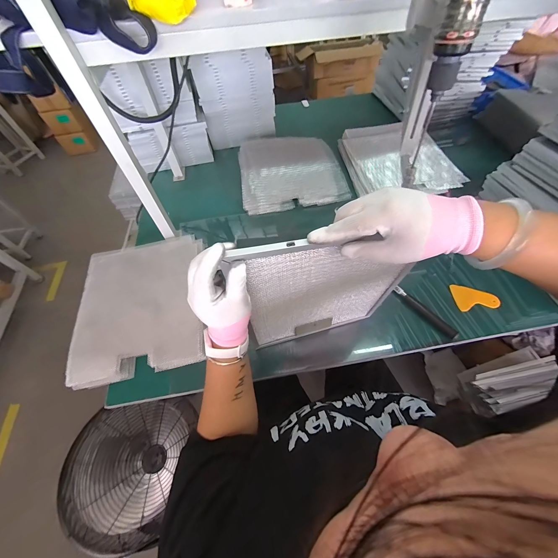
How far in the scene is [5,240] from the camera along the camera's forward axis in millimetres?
1539

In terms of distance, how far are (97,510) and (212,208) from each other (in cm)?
103.6

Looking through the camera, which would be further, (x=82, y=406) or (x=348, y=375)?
(x=82, y=406)

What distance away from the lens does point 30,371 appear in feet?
4.400

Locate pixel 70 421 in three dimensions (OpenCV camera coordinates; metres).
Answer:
(-1.191, 0.812, 1.430)

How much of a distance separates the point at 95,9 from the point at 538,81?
183.2 centimetres

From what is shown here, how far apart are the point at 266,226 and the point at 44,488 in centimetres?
171.3

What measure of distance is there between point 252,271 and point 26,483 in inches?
68.47

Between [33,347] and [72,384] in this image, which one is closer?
[72,384]

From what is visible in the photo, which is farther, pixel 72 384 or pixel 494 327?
pixel 494 327

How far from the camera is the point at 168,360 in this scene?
1.830ft

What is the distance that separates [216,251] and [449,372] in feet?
4.027

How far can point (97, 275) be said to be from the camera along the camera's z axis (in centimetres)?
62.4

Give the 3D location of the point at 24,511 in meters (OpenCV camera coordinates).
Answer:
(-1.153, 1.054, 1.133)

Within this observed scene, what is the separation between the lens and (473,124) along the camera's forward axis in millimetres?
1011

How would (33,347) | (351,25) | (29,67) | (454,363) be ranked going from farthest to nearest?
(33,347)
(454,363)
(29,67)
(351,25)

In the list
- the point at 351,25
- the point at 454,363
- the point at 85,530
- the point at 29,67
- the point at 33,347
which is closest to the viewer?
the point at 351,25

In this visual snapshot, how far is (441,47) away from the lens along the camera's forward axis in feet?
0.832

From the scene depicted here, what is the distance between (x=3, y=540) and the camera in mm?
1047

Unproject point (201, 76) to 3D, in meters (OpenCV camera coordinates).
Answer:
(-0.243, -0.635, 0.786)

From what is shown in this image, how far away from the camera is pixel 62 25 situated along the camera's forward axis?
0.365 metres

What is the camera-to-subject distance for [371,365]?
2.308ft

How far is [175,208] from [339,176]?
0.640 metres
